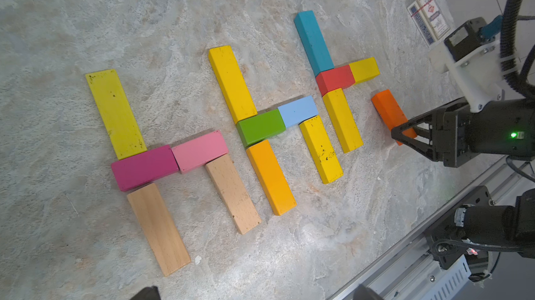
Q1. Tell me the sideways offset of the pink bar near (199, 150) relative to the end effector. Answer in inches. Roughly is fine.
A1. left: 3

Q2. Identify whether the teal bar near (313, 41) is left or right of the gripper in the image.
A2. right

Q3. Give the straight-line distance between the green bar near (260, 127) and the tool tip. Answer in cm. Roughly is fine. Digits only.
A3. 21

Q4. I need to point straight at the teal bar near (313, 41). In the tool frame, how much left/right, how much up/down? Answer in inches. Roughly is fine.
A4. right: 3, up: 5

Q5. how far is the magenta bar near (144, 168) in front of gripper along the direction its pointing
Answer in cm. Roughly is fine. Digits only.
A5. 14

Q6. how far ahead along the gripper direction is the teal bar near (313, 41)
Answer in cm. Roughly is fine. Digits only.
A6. 31

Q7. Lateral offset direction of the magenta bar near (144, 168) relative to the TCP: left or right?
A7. left

